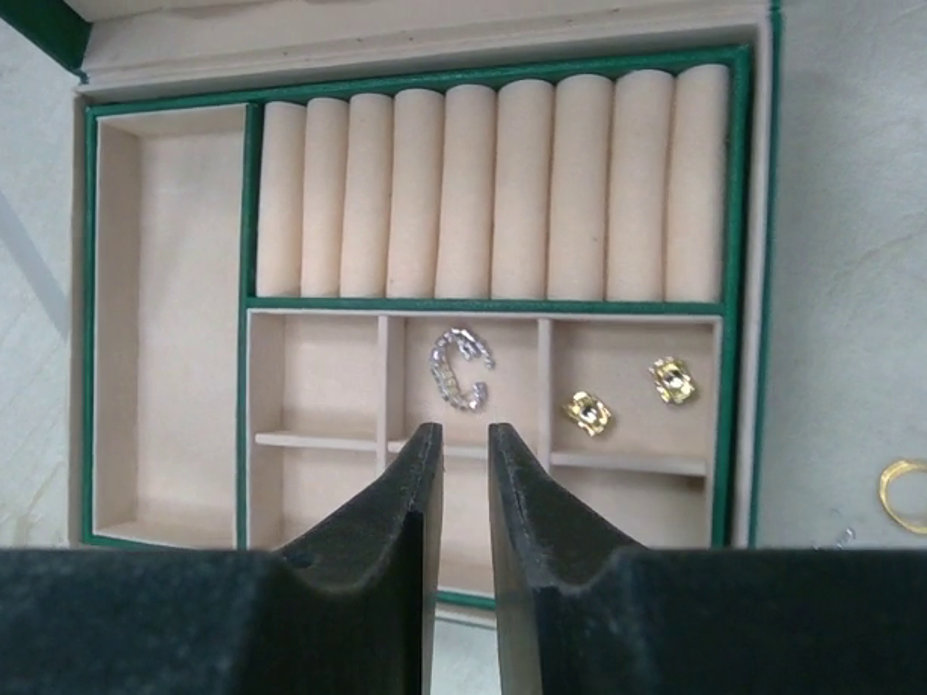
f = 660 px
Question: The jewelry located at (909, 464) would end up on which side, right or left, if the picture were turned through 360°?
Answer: right

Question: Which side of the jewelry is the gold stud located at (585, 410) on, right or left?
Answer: left

